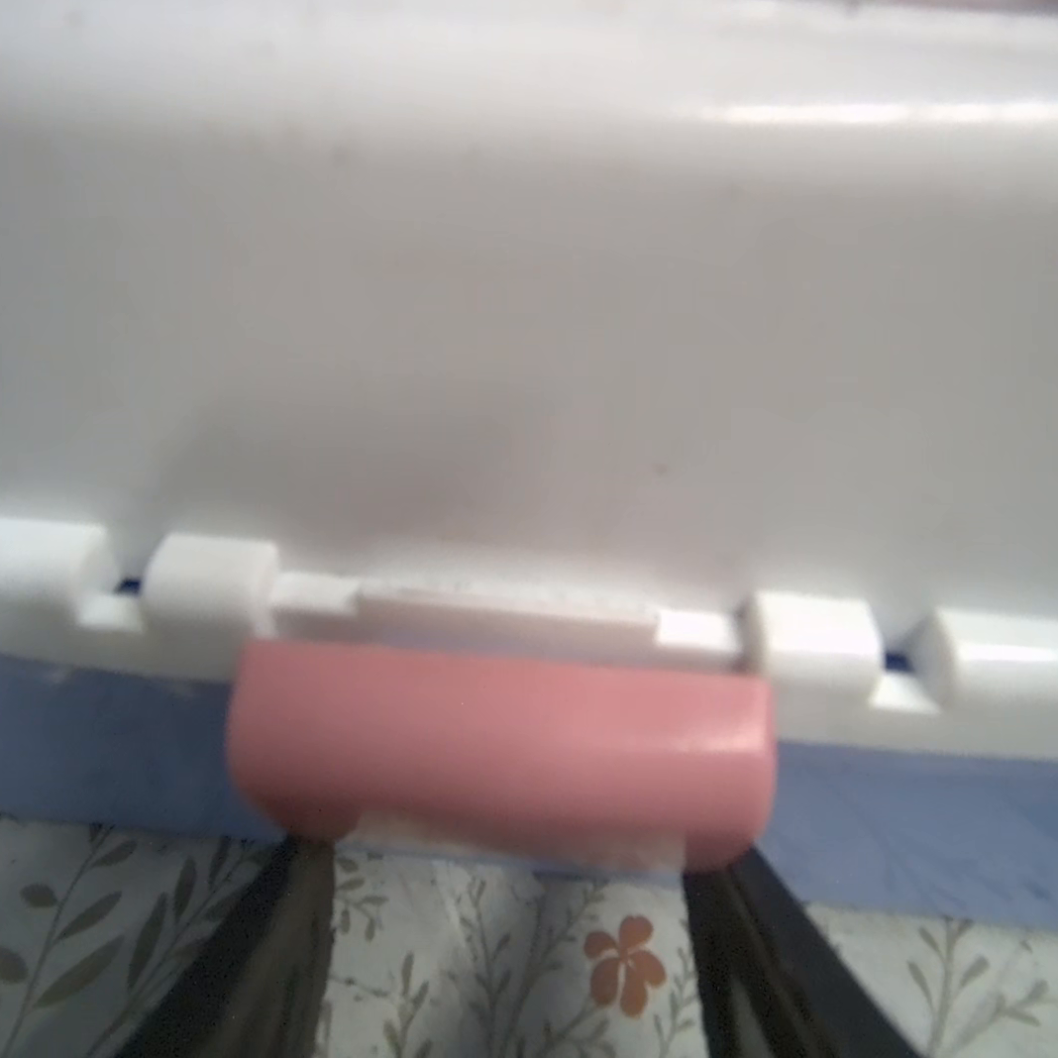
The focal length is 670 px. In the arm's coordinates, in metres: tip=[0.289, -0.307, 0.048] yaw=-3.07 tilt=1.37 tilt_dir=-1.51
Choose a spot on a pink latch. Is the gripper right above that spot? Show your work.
Pink latch: pixel (500, 744)
Spot straight below the gripper: (505, 850)
Error right in the image ≈ -0.002 m
Error up in the image ≈ -0.011 m, after correcting for the viewing angle (in raw pixels, the point is above the landing spot)
Image right, in the arm's axes = (cos(yaw), sin(yaw)) = (cos(-3.07), sin(-3.07)) = (-0.997, -0.072)
Image up, in the arm's axes = (-sin(yaw), cos(yaw)) = (0.072, -0.997)
Move = error right × image right + error up × image up = -0.002 × (-0.997, -0.072) + (-0.011) × (0.072, -0.997) = (0.001, 0.011) m
New position = tip + move = (0.289, -0.307) + (0.001, 0.011) = (0.290, -0.296) m
Distance to move = √(0.001² + 0.011²) = 0.011 m
Lined up (within 0.02 m)? 0.011 < 0.02, so yes
